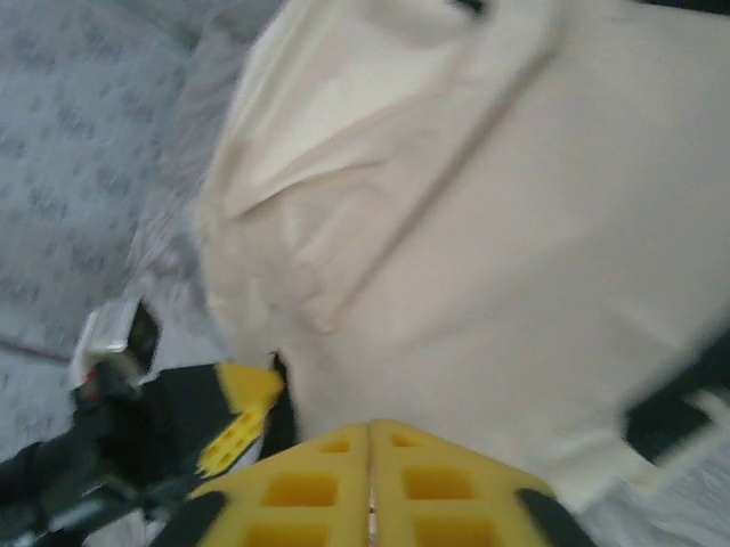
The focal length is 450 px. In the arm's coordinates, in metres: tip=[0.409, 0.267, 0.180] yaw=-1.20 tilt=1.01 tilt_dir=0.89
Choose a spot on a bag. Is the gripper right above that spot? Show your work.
Bag: pixel (462, 207)
Where the gripper would land: (567, 443)
Offset right in the image ≈ -0.031 m
Offset up in the image ≈ 0.122 m
Image right, in the arm's axes = (cos(yaw), sin(yaw)) = (cos(-1.20), sin(-1.20)) = (0.362, -0.932)
Image up, in the arm's axes = (-sin(yaw), cos(yaw)) = (0.932, 0.362)
Move = offset right · image right + offset up · image up = -0.031 · (0.362, -0.932) + 0.122 · (0.932, 0.362) = (0.102, 0.073) m
Target = tip + move = (0.409, 0.267) + (0.102, 0.073) = (0.511, 0.340) m
Length of the move = √(0.102² + 0.073²) = 0.125 m
Lined up (within 0.02 m)? 0.125 ≥ 0.02, so no
